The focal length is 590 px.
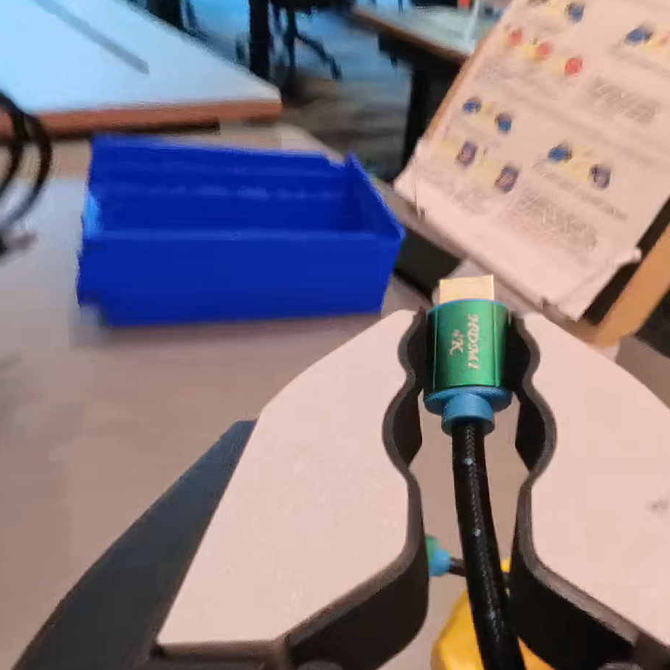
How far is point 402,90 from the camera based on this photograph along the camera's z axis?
13.547 ft

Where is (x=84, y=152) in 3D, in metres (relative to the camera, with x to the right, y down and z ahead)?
(-0.323, -0.248, 0.927)

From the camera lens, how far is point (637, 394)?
0.299ft

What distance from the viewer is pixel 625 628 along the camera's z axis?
0.058 meters

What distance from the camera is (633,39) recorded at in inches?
20.12

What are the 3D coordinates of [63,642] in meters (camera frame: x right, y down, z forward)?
(-0.028, 0.033, 0.071)

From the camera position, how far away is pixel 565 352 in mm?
105

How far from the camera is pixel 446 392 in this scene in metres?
0.121

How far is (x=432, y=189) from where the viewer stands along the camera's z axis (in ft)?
2.125

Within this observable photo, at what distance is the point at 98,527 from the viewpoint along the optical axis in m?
0.435

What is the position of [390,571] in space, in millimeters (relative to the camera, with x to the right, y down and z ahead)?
(7, 29, 70)

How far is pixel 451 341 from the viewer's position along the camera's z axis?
0.126 metres
